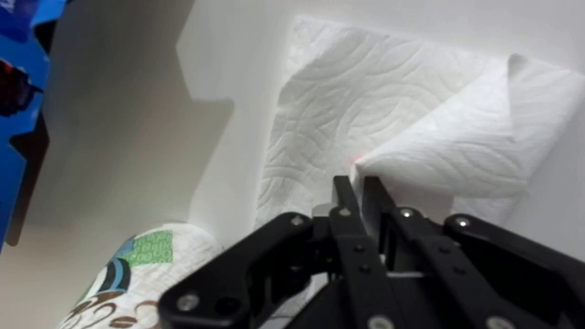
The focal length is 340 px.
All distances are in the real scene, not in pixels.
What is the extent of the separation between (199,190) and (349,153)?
8.3 centimetres

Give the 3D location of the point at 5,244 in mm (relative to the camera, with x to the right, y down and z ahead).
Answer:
(-158, 43, 183)

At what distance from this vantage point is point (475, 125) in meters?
0.152

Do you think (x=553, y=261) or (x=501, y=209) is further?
(x=501, y=209)

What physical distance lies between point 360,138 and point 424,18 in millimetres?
63

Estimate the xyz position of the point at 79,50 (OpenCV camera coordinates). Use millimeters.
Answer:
(-93, -50, 145)

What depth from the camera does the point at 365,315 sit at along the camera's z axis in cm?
7.1

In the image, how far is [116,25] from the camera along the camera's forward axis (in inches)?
5.59

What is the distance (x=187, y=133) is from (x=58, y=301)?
13.9 centimetres

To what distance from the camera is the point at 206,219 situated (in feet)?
0.623

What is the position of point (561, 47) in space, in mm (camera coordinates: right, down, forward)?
(130, -58, 165)

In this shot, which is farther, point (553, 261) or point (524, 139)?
point (524, 139)

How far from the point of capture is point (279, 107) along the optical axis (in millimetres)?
164

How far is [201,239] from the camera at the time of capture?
18.4 cm

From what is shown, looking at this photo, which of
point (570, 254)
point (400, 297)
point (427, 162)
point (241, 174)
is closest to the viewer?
point (400, 297)

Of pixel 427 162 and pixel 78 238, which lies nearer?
pixel 427 162

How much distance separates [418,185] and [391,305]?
0.102 metres

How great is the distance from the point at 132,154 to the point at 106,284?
62 millimetres

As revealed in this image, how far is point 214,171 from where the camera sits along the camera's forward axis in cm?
17.7

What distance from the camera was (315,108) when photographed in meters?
0.167

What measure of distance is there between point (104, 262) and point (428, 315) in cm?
18.2

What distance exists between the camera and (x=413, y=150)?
0.514 ft

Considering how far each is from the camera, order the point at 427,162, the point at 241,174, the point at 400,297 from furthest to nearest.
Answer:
the point at 241,174
the point at 427,162
the point at 400,297
